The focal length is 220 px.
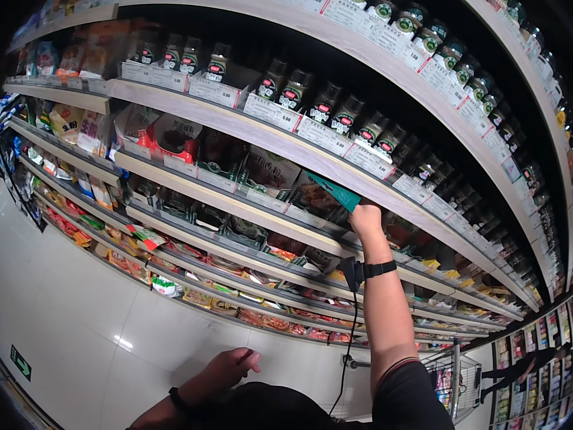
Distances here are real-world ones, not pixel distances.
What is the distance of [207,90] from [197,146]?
154 mm

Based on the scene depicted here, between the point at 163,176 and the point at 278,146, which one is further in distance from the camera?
the point at 163,176

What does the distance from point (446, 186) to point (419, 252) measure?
23.4 centimetres

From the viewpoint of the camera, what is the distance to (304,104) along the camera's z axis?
0.358 meters

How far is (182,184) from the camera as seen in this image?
0.465m

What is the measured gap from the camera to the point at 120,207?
70.2 cm

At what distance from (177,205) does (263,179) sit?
325 millimetres

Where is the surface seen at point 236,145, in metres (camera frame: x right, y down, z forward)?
(-0.121, -0.167, 0.505)

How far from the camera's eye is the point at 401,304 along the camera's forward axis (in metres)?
0.355

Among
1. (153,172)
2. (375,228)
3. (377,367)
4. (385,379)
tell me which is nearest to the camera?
(385,379)

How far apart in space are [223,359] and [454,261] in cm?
81.3

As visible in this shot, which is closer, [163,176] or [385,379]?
[385,379]

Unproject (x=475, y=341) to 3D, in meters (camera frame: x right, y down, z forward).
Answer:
(2.359, 1.557, 1.612)

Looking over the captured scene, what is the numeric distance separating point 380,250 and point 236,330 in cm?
123.6

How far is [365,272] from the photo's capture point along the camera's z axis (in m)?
0.404

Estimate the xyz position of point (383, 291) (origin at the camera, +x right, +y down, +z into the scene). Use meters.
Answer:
(0.185, 0.146, 0.374)

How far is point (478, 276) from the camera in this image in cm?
67.6

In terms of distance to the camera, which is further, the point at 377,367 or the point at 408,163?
the point at 408,163

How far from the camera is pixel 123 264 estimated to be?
1.039 meters

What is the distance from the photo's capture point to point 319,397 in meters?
1.203

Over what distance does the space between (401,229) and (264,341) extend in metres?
1.183

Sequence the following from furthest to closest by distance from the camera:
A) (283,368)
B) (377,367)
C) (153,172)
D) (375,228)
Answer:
1. (283,368)
2. (153,172)
3. (375,228)
4. (377,367)

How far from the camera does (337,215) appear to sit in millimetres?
535
